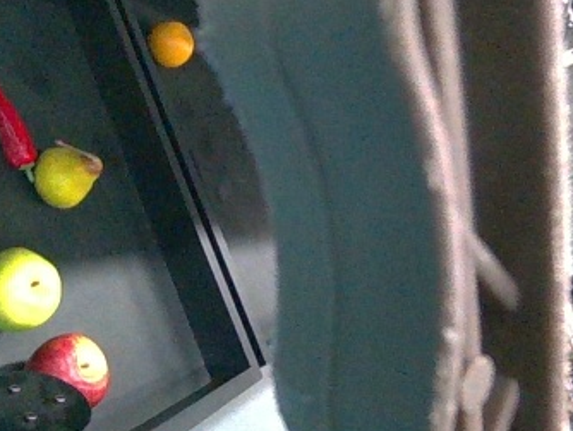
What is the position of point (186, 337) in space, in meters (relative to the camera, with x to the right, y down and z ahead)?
(-0.138, 0.169, 0.947)

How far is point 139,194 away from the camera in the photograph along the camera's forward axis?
0.988 metres

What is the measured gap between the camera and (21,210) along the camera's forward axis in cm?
77.0

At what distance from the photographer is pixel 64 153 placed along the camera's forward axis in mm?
791

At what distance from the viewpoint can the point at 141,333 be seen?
34.03 inches

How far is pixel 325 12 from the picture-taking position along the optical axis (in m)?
0.055

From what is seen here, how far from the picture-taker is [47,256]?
2.545ft

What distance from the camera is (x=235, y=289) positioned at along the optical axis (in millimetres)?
988

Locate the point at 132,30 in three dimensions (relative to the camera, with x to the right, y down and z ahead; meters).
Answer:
(-0.231, -0.279, 1.054)

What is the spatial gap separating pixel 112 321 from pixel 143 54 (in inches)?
16.95

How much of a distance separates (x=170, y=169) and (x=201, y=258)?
0.443 feet

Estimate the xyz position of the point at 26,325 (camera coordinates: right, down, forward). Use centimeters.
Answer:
(-24.7, 10.5, 65.8)

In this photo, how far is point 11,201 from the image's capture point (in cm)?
76.0

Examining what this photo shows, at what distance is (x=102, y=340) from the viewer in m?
0.799
